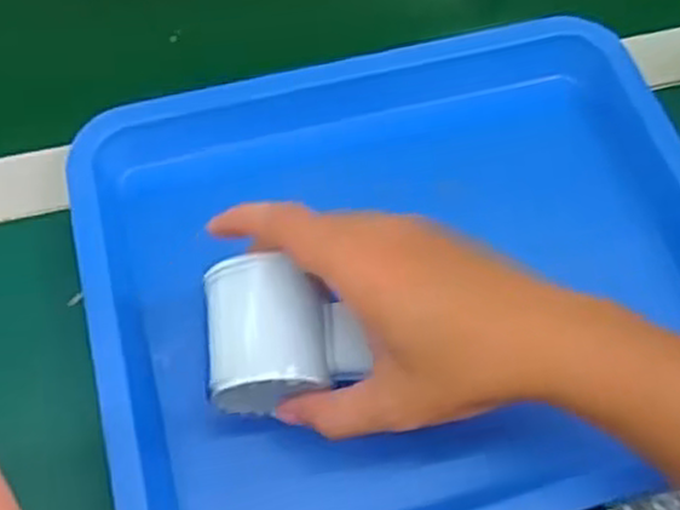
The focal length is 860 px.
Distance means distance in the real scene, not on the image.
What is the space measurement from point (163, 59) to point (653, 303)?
0.616 metres

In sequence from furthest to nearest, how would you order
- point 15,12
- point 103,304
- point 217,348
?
point 15,12
point 103,304
point 217,348

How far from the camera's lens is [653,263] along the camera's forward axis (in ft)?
1.569

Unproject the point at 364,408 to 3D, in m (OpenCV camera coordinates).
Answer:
(0.010, 0.062, 0.360)

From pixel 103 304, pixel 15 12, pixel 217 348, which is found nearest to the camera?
pixel 217 348

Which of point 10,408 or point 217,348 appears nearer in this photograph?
point 217,348

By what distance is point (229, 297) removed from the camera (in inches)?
15.11

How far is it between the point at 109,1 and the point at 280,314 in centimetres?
60.3

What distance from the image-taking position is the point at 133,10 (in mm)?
880

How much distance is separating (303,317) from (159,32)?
1.990 ft

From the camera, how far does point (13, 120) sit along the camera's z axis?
853 millimetres

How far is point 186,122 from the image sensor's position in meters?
0.486

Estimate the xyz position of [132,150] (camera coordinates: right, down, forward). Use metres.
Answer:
(-0.116, -0.058, 0.472)

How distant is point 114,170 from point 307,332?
0.517ft

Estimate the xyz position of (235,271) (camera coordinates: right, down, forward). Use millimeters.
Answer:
(-47, 7, 388)

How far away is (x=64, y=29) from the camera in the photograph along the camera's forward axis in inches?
33.69

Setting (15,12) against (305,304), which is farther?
(15,12)

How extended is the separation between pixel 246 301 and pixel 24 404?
15.3 centimetres

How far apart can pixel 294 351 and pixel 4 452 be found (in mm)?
170

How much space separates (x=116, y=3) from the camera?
0.871 meters

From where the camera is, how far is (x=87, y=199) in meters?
0.445

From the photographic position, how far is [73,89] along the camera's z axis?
879mm
